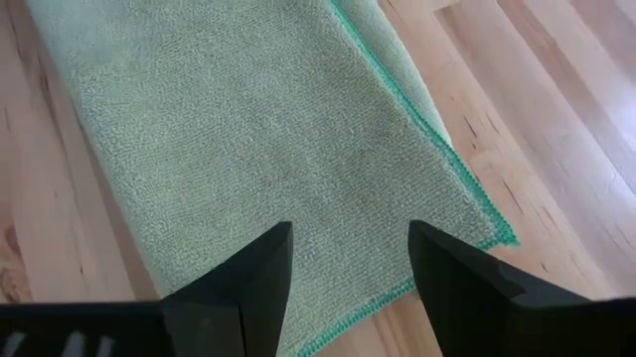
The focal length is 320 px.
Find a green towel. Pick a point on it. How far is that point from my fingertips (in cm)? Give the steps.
Where the fingertips would meet: pixel (354, 234), depth: about 10.9 cm
Green towel: pixel (248, 129), depth: about 18.4 cm
Ahead = object depth - fingertip depth = 18.4 - 10.9 = 7.5 cm
Right of the fingertips: about -5.3 cm
Down from the fingertips: about -4.7 cm
Straight-line distance = sqrt(ahead^2 + right^2 + down^2) = sqrt(7.5^2 + (-5.3)^2 + (-4.7)^2) = 10.3 cm
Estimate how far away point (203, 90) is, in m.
0.188
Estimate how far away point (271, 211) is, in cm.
17.3
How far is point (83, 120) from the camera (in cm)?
18.0
